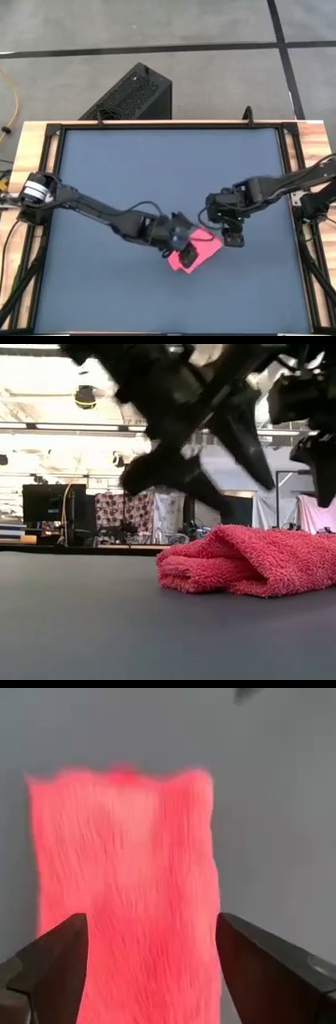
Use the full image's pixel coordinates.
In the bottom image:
the towel at (124,890) lateral position vs fingertips (centimetres; positive means left) ... 0.9
the towel at (124,890) depth along approach from fingertips (centimetres) ... 5.1
